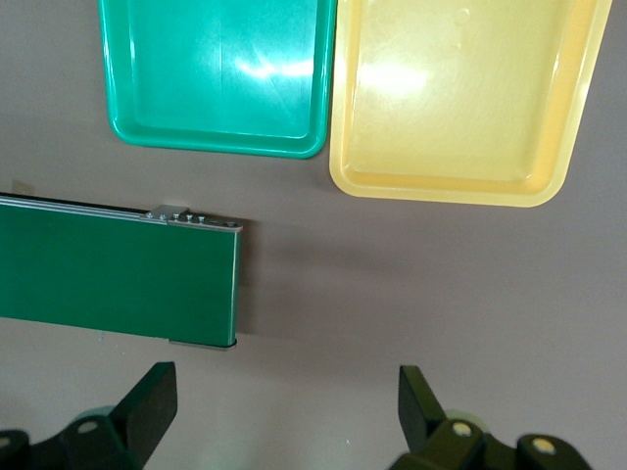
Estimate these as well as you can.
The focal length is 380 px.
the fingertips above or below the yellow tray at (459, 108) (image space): below
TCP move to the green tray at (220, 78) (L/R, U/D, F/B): left 96 mm; up 209 mm; forward 300 mm
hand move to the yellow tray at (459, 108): right 178 mm; up 174 mm; forward 286 mm
